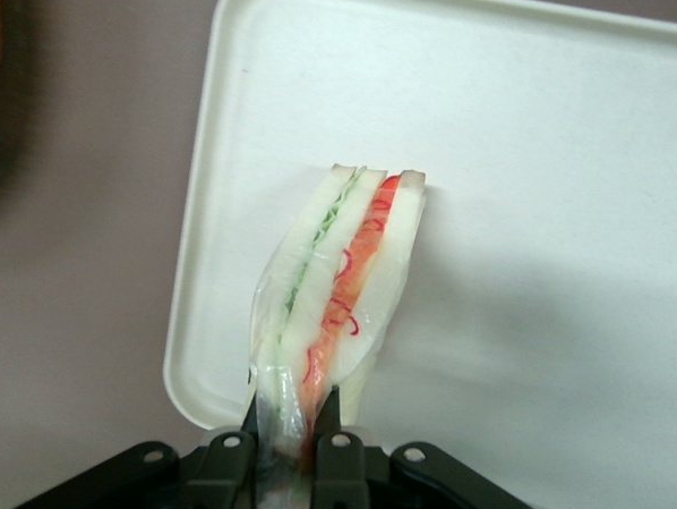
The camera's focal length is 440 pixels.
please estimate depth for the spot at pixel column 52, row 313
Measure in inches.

Depth: 11.7 in.

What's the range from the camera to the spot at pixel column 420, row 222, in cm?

23.3 cm or so.

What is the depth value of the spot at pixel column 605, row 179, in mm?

It's about 212 mm away.

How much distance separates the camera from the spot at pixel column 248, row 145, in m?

Estimated at 0.244 m.

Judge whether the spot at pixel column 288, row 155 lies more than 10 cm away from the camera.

yes

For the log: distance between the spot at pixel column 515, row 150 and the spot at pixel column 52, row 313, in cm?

~31.0 cm

